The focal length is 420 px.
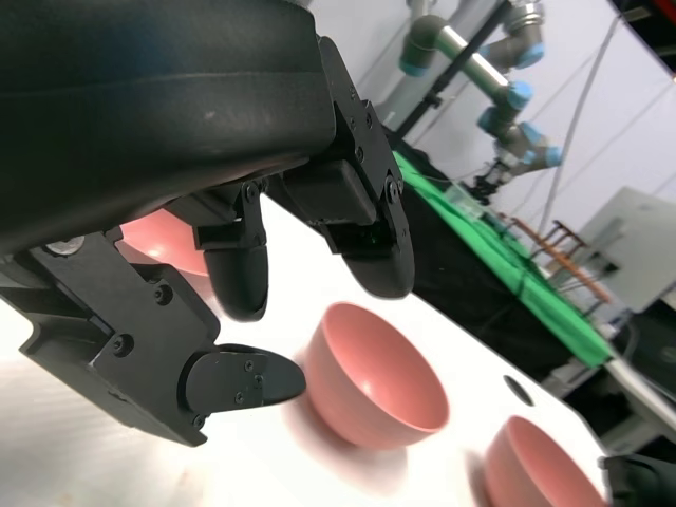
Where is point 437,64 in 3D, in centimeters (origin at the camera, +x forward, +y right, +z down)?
(183.0, 41.3, -82.9)

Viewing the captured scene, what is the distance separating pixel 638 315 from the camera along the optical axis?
152.8cm

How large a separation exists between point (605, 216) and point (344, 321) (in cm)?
174.3

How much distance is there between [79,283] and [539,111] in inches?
91.36

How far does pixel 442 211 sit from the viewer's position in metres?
1.005

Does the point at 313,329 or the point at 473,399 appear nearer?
the point at 313,329

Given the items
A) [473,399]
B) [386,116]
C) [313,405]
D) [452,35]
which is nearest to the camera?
[313,405]

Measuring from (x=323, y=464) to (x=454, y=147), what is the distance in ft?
6.686

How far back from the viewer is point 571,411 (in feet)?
2.492

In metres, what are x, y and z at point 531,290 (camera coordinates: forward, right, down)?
(1.042, 0.470, 0.094)

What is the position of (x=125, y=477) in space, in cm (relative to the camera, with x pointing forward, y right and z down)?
(18.3, -9.6, 9.9)

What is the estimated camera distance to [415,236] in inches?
39.83

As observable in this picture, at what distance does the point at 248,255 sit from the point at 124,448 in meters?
0.125

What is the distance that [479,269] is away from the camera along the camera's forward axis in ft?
3.350

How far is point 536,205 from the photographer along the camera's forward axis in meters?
2.098

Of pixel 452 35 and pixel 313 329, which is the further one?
pixel 452 35

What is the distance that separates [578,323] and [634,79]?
1.527 metres

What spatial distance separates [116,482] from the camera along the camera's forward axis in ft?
0.589

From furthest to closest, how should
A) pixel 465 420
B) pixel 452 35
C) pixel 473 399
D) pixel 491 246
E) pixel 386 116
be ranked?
pixel 386 116, pixel 452 35, pixel 491 246, pixel 473 399, pixel 465 420

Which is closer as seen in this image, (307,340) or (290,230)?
(307,340)

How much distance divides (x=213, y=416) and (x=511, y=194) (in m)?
2.095

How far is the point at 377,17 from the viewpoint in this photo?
2.077m

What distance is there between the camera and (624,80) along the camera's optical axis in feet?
6.486
